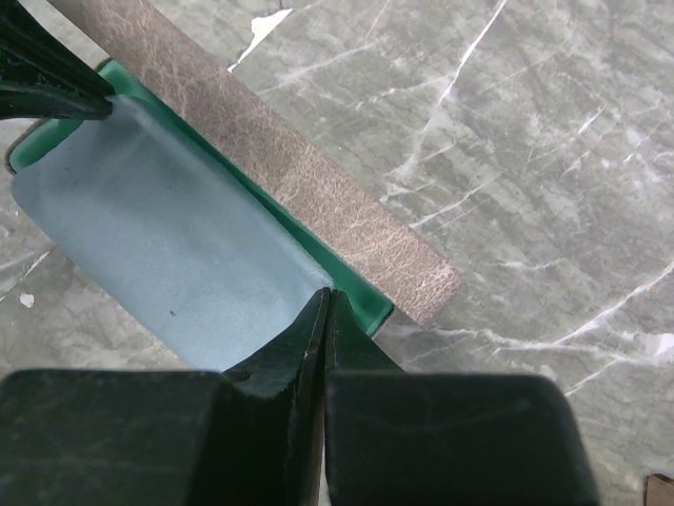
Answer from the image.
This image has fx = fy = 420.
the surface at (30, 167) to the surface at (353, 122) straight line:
0.14 meters
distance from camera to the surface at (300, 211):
0.10 meters
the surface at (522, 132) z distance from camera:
0.19 meters
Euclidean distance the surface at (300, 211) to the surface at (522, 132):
0.14 meters
